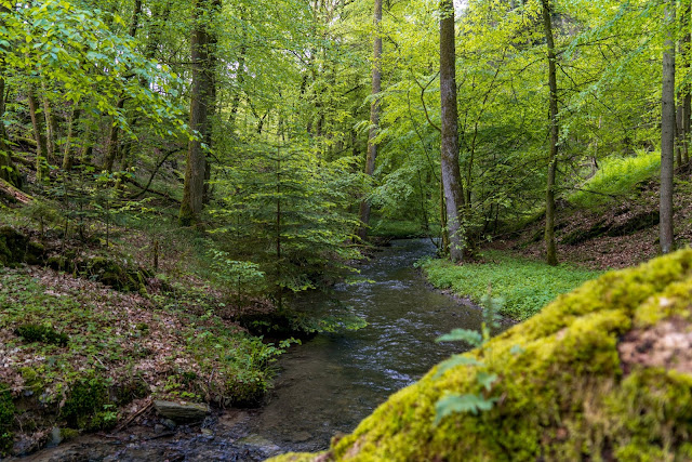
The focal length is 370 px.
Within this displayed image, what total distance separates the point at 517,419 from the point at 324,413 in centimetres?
403

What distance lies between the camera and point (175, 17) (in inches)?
430

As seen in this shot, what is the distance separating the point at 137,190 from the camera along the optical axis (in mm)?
14508

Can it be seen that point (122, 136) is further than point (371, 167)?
No

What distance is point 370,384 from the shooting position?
18.3 feet

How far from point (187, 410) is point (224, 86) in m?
9.78

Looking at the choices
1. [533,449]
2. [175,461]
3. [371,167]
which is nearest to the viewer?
[533,449]

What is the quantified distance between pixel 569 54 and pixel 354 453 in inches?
407

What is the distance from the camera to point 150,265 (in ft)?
27.3

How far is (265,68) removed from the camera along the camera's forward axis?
13.7 m

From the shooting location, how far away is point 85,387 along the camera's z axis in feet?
13.6

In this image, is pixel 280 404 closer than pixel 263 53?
Yes

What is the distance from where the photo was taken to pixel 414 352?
6750mm

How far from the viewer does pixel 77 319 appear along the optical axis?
5.20 metres

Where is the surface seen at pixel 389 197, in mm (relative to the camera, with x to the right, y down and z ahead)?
(1938, -1483, 16391)

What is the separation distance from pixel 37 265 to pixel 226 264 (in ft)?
10.2

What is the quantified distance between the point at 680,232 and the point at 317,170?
10739 millimetres

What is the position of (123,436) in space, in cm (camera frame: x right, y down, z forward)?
(-238, 220, 397)

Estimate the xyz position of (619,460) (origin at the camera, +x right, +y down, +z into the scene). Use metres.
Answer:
(0.76, 0.64, 1.03)

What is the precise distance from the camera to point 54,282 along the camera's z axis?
19.4ft

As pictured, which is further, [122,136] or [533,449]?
[122,136]

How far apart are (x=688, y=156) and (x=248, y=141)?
17094 millimetres

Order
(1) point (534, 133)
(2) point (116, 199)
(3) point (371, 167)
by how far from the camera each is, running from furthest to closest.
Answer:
(3) point (371, 167)
(1) point (534, 133)
(2) point (116, 199)
